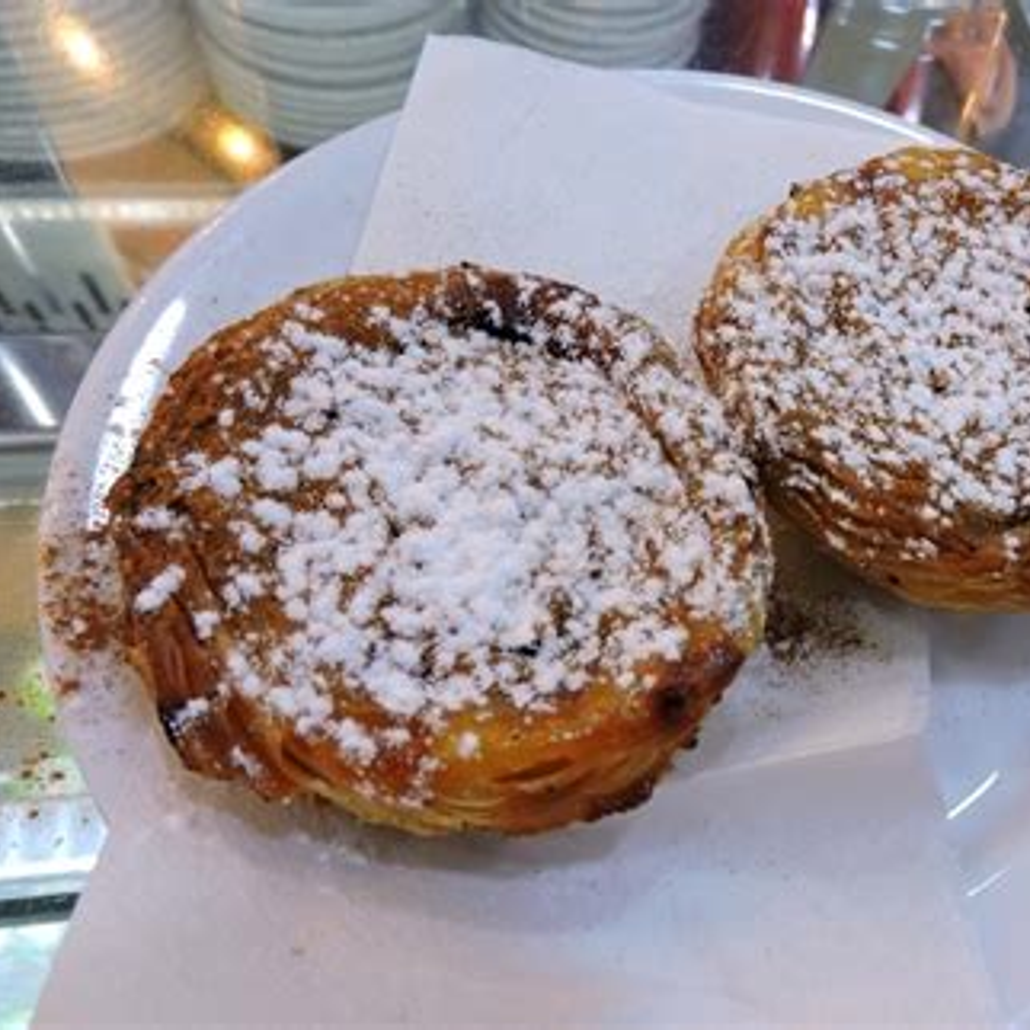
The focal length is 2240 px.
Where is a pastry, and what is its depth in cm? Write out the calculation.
Position in the image: (436, 554)
Edge pixels: (110, 535), (769, 567)
Size in the image = √((769 − 110)² + (567 − 535)²) = 660 px
Real size ≈ 7.8 cm
Depth = focal length × real size / size in the image = 2240 × 7.8 / 660 = 26.5 cm
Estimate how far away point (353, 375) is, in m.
0.279
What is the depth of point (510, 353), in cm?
28.8
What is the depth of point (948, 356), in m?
0.295
